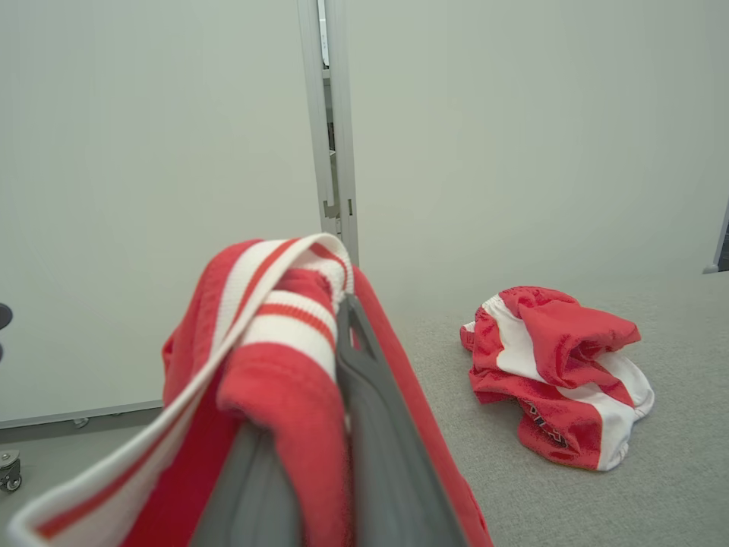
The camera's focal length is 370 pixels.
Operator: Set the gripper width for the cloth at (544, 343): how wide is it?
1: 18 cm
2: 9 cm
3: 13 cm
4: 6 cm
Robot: 3
